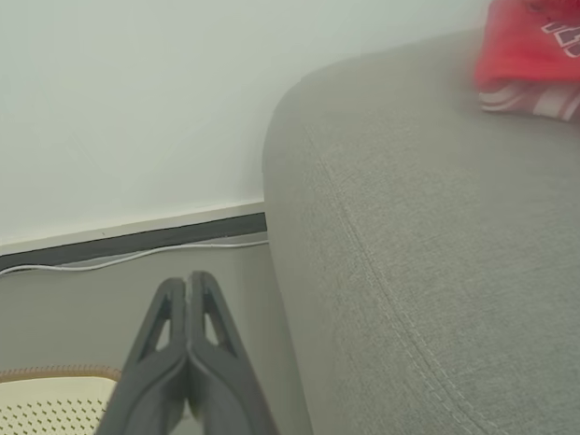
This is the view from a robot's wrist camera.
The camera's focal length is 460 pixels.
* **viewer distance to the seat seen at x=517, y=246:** 27.7 centimetres
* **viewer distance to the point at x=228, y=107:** 74.3 centimetres
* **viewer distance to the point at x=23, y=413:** 47.4 centimetres
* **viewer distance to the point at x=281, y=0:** 66.4 centimetres
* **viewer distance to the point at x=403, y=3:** 70.6 centimetres
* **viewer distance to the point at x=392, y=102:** 43.5 centimetres
